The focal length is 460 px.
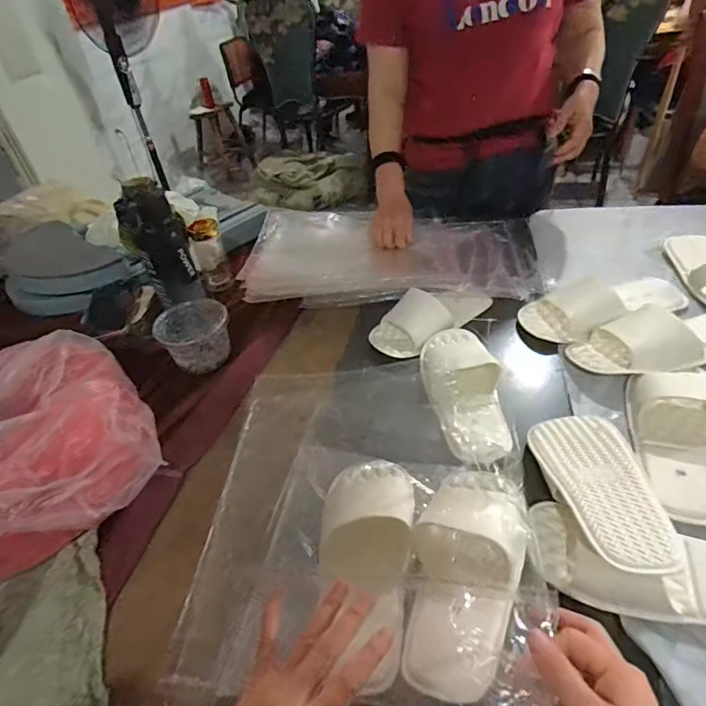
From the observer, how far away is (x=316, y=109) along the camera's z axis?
8.475ft

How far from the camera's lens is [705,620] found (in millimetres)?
407

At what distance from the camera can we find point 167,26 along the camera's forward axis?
226.5cm

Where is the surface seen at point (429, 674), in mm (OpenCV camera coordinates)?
(62, 258, 373)

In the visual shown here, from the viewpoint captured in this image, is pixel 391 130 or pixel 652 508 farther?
pixel 391 130

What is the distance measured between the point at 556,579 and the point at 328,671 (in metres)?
0.238

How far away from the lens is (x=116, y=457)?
507mm

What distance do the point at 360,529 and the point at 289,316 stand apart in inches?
17.15

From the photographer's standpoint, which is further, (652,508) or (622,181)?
(622,181)

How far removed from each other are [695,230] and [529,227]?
0.289m

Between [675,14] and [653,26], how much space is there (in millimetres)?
540

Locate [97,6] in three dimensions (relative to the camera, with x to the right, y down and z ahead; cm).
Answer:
(-102.6, -139.1, 186.4)

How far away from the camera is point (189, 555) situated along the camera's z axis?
0.505m

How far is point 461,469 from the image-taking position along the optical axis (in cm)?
54.3

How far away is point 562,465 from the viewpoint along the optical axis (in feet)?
1.622

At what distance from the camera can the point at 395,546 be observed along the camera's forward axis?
1.473 feet

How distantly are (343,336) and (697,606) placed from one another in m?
0.529

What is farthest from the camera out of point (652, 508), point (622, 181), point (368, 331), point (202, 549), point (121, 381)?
point (622, 181)

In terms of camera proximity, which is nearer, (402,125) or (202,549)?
(202,549)

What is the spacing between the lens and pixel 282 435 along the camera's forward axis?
618 mm

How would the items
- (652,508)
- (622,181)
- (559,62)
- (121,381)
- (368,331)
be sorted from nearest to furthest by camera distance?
(652,508) → (121,381) → (368,331) → (559,62) → (622,181)

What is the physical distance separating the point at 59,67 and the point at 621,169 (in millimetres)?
2563

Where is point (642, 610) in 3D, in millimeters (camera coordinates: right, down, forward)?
(257, 229, 413)
